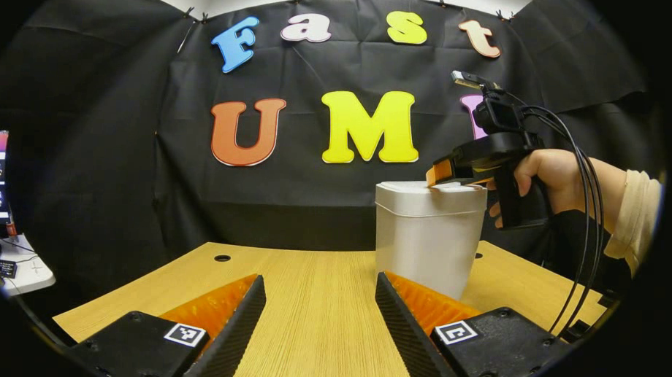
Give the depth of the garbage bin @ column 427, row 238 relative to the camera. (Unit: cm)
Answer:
Looks like 36.0 cm.
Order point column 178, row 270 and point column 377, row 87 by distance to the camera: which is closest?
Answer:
Point column 178, row 270.
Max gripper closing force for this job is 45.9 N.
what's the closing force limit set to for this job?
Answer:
The closing force limit is 45.9 N.
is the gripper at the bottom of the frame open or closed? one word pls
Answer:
Open
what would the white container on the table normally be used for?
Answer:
It looks like a small bin, normally used for holding trash.
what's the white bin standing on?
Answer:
The white bin is standing on the wooden table.
